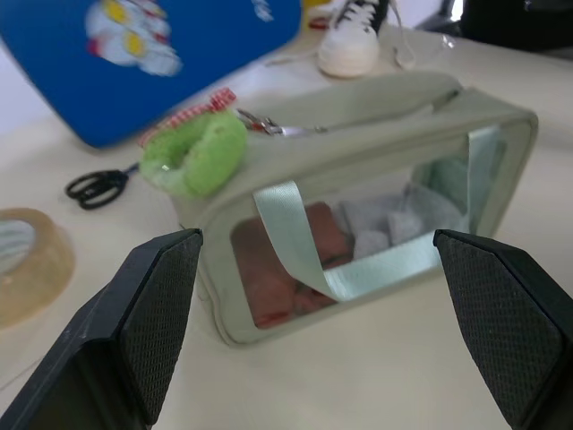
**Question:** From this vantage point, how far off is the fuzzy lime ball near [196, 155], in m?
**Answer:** 0.171 metres

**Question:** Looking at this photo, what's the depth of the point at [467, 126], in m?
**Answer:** 0.214 metres

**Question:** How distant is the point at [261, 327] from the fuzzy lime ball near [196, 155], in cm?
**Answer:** 14.6 centimetres

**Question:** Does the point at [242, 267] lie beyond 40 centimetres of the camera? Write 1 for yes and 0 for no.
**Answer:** 0

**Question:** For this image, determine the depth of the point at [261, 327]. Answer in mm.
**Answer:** 262 millimetres

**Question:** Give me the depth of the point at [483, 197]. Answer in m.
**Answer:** 0.266 metres

